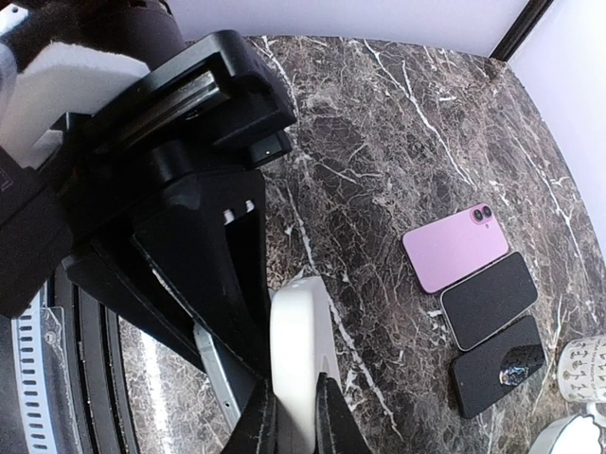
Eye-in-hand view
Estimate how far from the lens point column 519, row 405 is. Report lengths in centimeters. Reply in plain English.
About 27.7 cm.
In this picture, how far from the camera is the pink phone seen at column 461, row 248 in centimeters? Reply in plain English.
Close to 33.0 cm.
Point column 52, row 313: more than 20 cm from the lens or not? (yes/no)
yes
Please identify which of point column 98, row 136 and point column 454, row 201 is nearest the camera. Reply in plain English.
Point column 98, row 136 is closer to the camera.
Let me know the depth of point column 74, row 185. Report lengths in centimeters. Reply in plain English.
Looks like 7.2 cm.
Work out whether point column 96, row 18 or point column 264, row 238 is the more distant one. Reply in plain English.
That's point column 264, row 238.
